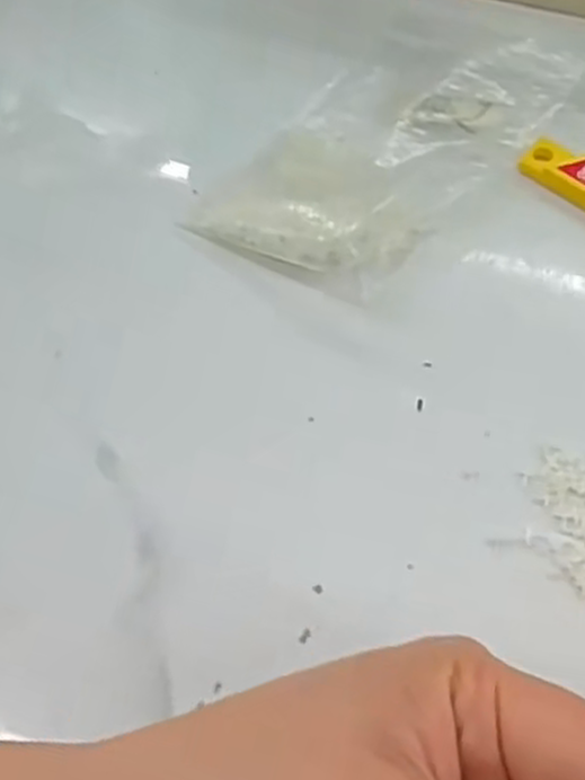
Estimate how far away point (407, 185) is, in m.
0.31
